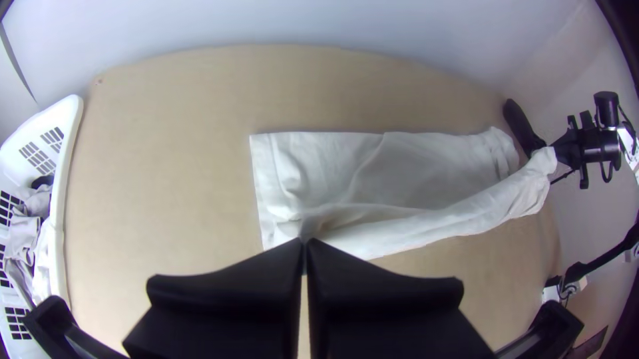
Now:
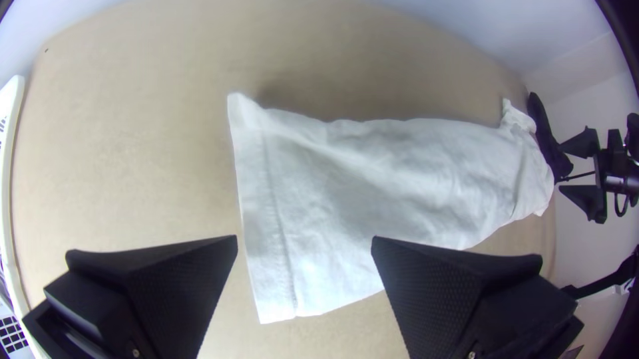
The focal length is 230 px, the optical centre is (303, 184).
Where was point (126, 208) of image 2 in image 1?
[177, 184]
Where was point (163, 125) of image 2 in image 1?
[205, 136]
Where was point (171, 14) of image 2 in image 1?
[202, 67]
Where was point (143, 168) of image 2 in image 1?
[191, 160]
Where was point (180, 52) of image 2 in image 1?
[212, 93]
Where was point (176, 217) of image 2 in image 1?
[212, 188]
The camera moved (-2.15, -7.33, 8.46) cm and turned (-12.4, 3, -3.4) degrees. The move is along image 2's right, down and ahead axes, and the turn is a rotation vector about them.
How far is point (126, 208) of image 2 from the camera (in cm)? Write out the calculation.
In image 1: (177, 184)
Lens distortion: too large to triangulate
Estimated depth ≈ 12.7 cm
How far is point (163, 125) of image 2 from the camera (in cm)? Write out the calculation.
In image 1: (205, 136)
Lens distortion: too large to triangulate
Estimated depth ≈ 14.3 cm
